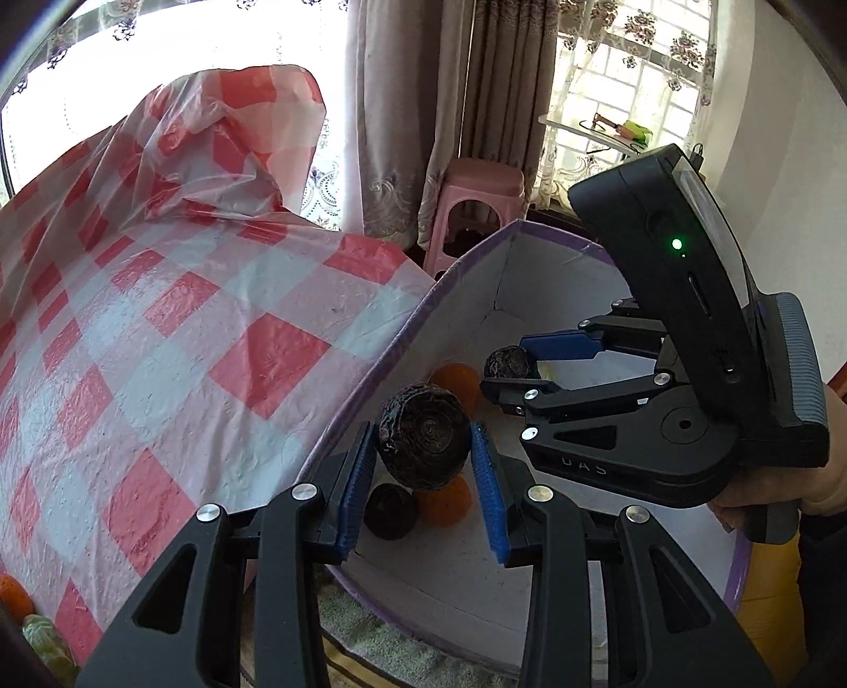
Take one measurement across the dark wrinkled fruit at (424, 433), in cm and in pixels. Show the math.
Physical span ≈ 4.0 cm
Edges: (424, 384), (424, 489)
Apparent span = 489 - 384 = 105 px
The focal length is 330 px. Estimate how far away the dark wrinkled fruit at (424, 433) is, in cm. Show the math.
Distance from the camera = focal length · physical span / apparent span = 330 · 4.0 / 105 = 12.6 cm
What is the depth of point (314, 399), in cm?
15.1
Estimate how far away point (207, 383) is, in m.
0.15
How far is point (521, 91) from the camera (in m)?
0.96
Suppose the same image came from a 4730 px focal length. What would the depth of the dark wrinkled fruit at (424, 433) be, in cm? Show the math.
Distance from the camera = focal length · physical span / apparent span = 4730 · 4.0 / 105 = 180.2 cm
